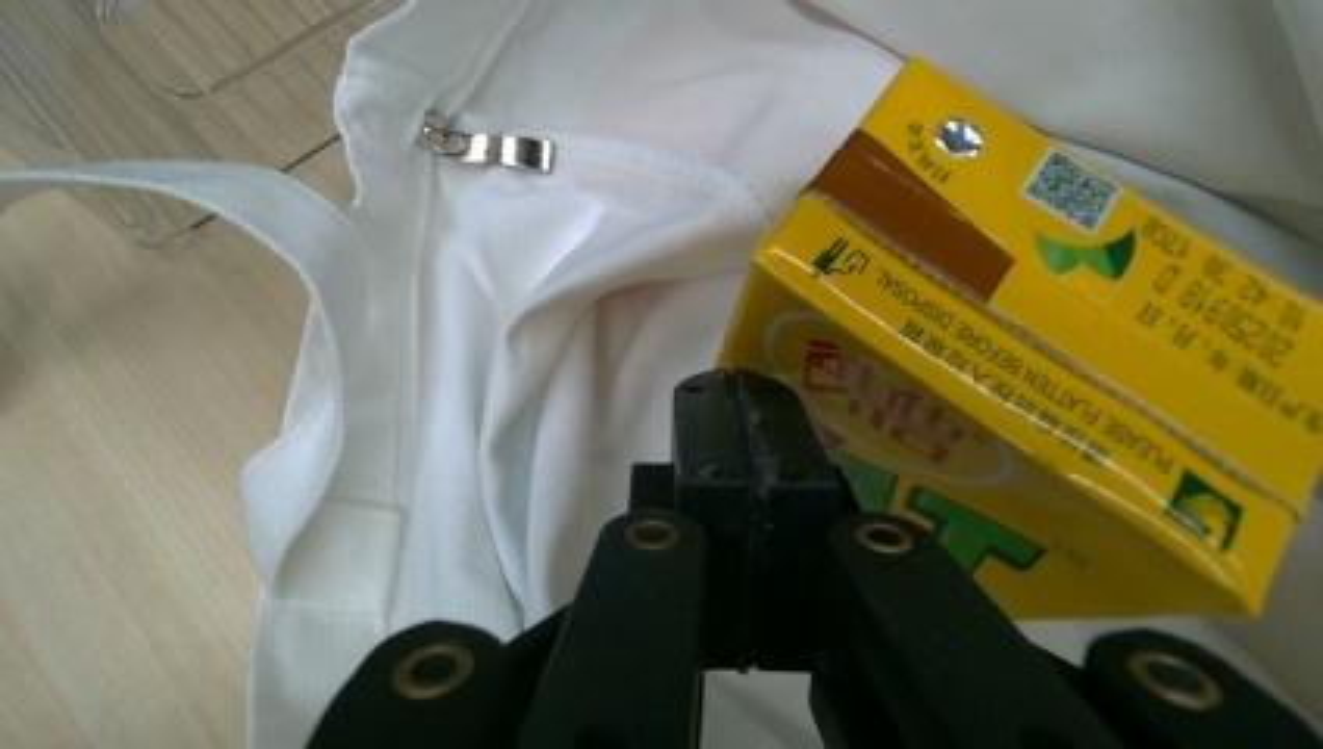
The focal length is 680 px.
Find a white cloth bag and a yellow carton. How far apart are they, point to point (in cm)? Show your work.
White cloth bag: pixel (469, 404), depth ≈ 14.9 cm
Yellow carton: pixel (1049, 366), depth ≈ 9.2 cm
Gap in the image plane ≈ 9.5 cm
Depth gap = 14.9 - 9.2 = 5.7 cm
Straight-line distance = sqrt(gap in the image plane^2 + depth gap^2) = sqrt(9.5^2 + 5.7^2) = 11.1 cm
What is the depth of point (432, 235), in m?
0.177
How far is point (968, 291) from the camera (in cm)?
9.5
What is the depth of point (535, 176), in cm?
18.6
